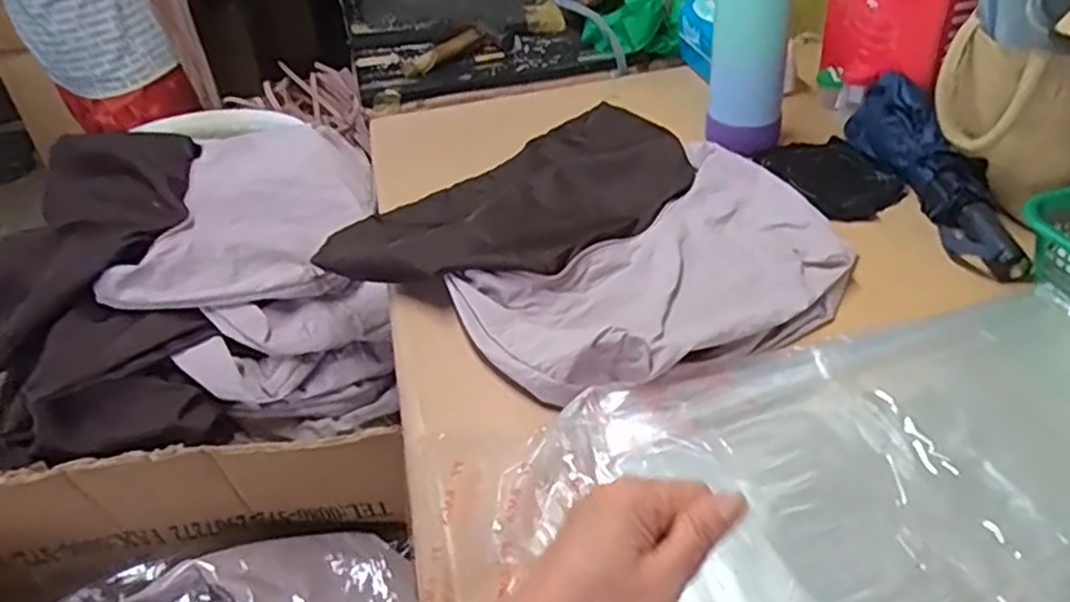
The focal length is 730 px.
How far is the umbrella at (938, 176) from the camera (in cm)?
79.0
